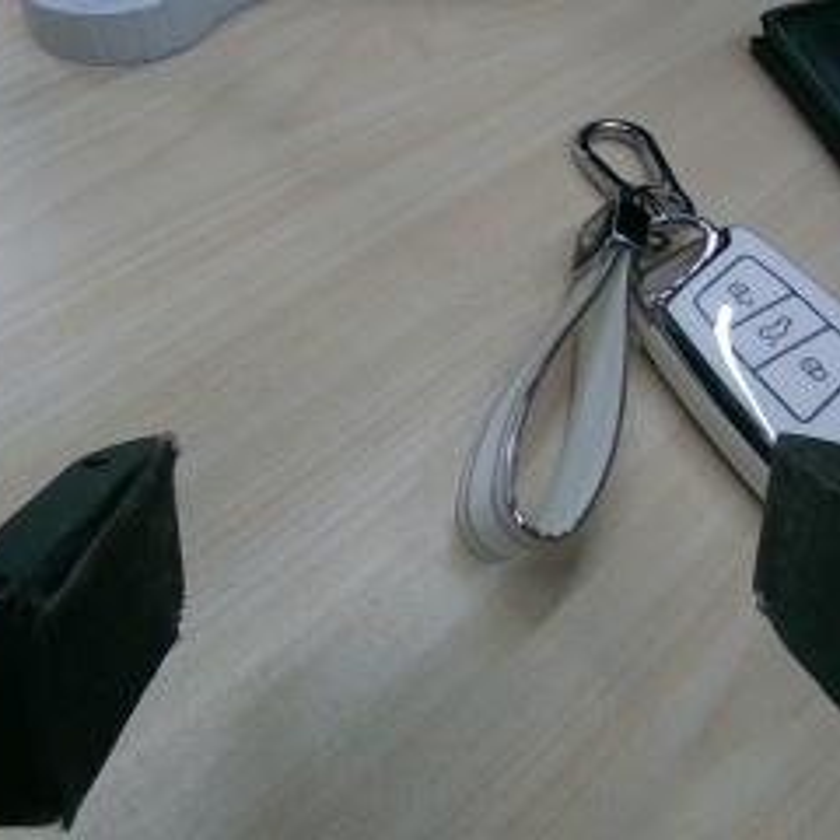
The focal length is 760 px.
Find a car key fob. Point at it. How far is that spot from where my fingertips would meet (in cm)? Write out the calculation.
Where the fingertips would meet: pixel (474, 470), depth ≈ 11.4 cm
Car key fob: pixel (771, 362), depth ≈ 15.1 cm
Ahead = object depth - fingertip depth = 15.1 - 11.4 = 3.7 cm
Right of the fingertips ≈ 6.2 cm
Down from the fingertips ≈ -1.9 cm
Straight-line distance = √(ahead² + right² + down²) = √(3.7² + 6.2² + (-1.9)²) = 7.5 cm
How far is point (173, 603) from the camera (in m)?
0.086
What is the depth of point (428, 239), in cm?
18.9
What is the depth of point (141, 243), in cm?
18.6
